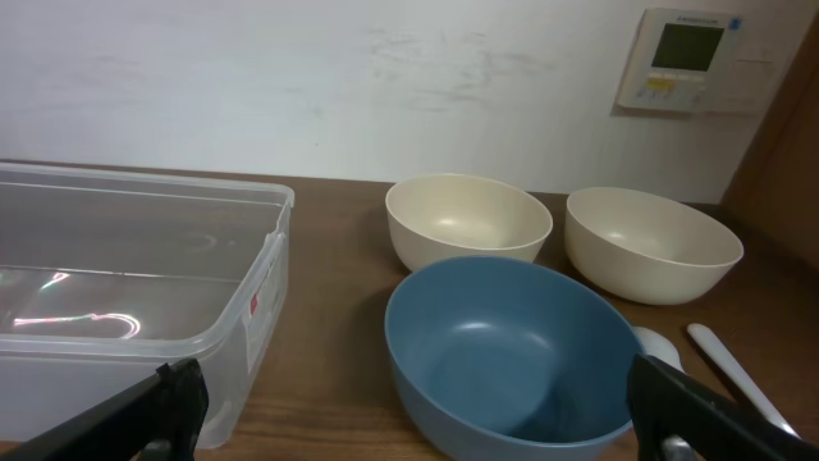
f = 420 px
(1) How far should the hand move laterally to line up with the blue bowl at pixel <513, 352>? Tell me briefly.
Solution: My estimate is 8.4cm to the right.
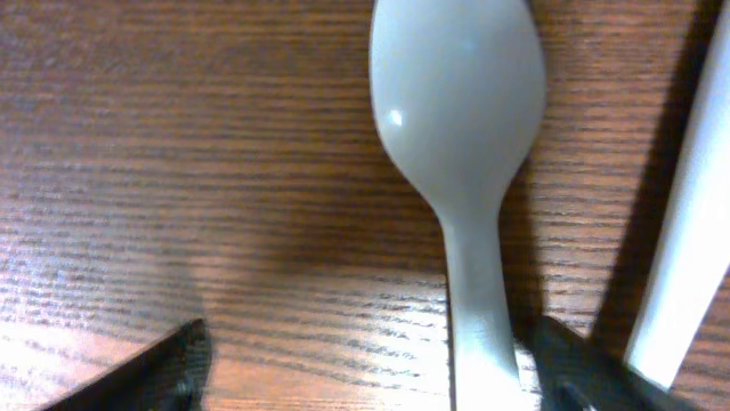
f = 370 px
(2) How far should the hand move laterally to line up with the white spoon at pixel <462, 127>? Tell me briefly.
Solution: My estimate is 1.9cm to the right.
